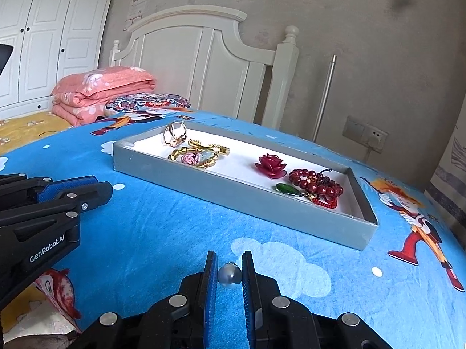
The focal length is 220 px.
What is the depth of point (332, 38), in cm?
65.0
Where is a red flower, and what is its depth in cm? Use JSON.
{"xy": [270, 166], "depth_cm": 28.5}
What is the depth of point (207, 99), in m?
1.041
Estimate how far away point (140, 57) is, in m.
1.220
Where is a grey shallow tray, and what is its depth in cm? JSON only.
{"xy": [228, 196], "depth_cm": 21.0}
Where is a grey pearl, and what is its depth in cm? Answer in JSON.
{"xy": [230, 275], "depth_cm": 12.3}
